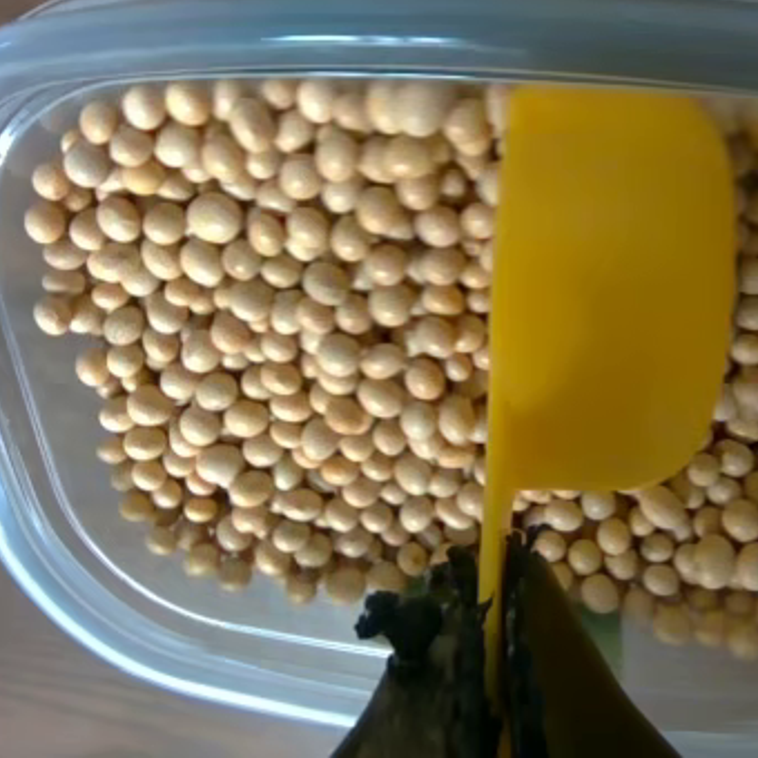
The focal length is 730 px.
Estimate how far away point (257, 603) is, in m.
0.138
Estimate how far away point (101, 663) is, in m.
0.258
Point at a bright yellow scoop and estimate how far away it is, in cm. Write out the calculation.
Location: (616, 248)
Edge pixels: (491, 388), (714, 401)
Size in the image = sqrt((714 - 491)^2 + (401 - 388)^2) = 223 px
True size: about 3.2 cm
Depth = focal length * true size / size in the image = 730 * 3.2 / 223 = 10.5 cm
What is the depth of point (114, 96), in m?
0.099
